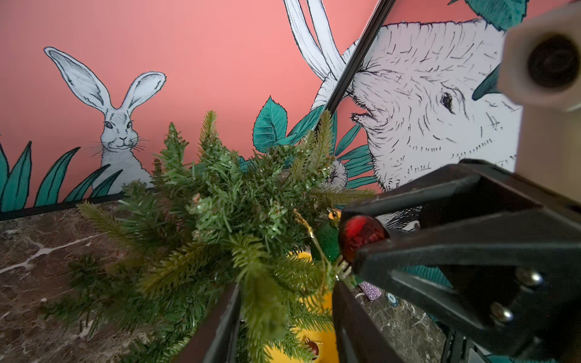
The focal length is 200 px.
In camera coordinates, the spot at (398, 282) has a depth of 0.098 metres.
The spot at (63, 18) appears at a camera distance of 0.307 metres.
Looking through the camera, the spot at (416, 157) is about 0.638 metres away.
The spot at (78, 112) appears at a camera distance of 0.384 metres.
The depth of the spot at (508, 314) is 0.086 metres.
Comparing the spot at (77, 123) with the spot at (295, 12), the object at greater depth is the spot at (295, 12).
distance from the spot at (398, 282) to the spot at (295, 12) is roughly 0.600 metres
